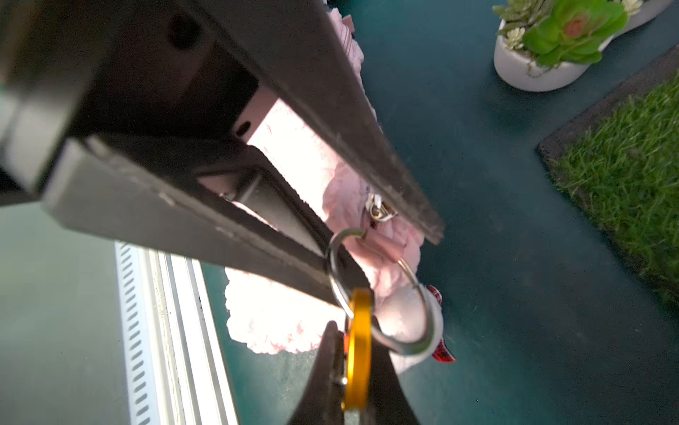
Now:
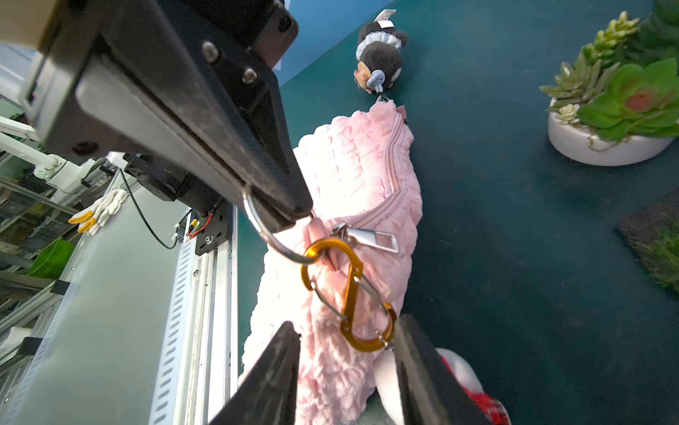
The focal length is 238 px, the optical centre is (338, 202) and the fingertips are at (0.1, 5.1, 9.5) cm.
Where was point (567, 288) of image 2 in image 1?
[495, 200]
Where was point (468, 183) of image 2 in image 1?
[418, 110]
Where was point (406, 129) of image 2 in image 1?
[356, 46]
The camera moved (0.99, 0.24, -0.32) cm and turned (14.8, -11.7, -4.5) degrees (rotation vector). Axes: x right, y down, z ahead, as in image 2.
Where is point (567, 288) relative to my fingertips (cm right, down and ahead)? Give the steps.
In image 1: (495, 200)
Lens distortion: small
Without the rotation = (495, 200) rotated by (-14.8, 11.7, 4.5) degrees = (584, 286)
Shift in x = 584 - 567 = 17 px
Pixels from centre = 584 - 338 = 246 px
Depth = (focal length * move right - pixels from centre * move ahead) / shift = (238 * 0.99 - 246 * (-0.32)) / 17 = (235.62 - (-78.72)) / 17 = 314.34 / 17 = 18.5 cm
Right of the camera ≈ 17.8 cm
Down from the camera ≈ 6.3 cm
From the fingertips = (right, down, depth) - fingertips = (17.8, 6.3, 18.5) - (0.1, 5.1, 9.5) = (17.7, 1.2, 9.0) cm
If I closed now, would that point be between the fingertips? no
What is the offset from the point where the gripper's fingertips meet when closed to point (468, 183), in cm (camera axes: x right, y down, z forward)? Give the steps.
In image 1: (418, 110)
Lens distortion: small, but non-square pixels can throw off triangulation
Estimated depth ≈ 25.5 cm
Right of the camera ≈ 13.8 cm
Down from the camera ≈ -1.9 cm
From the fingertips = (right, down, depth) - fingertips = (13.8, -1.9, 25.5) - (0.1, 5.1, 9.5) = (13.7, -7.0, 16.0) cm
If I closed now, would that point be between the fingertips? no
